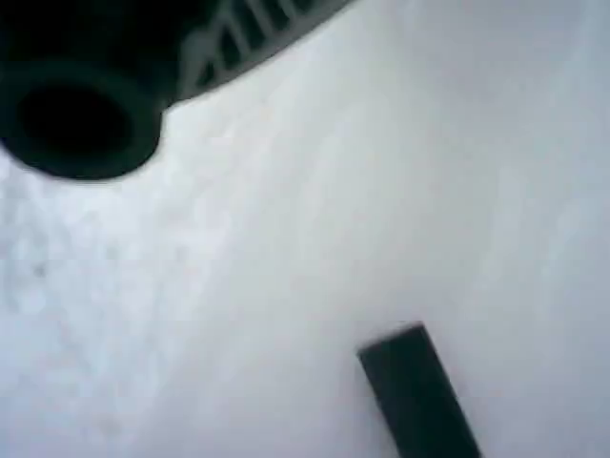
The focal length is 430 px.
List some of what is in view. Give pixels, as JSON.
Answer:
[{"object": "hollow black tube", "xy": [81, 118]}]

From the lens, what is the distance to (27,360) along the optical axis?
270 mm

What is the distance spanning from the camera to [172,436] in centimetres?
28.3

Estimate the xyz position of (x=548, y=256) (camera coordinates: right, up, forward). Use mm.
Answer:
(151, -20, 263)

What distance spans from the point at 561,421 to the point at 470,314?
0.103 m

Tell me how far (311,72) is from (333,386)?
0.633 feet

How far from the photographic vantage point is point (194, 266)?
10.27 inches

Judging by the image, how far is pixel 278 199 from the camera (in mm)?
253

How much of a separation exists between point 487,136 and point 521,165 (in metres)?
0.027

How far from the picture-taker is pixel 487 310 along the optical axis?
26.9 centimetres

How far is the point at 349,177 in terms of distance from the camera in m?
0.252

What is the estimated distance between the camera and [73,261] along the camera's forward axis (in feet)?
0.851

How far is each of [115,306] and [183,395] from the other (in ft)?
0.234

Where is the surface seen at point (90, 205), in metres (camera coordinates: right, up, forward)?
(-0.122, 0.010, 0.253)

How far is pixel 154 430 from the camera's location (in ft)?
0.925
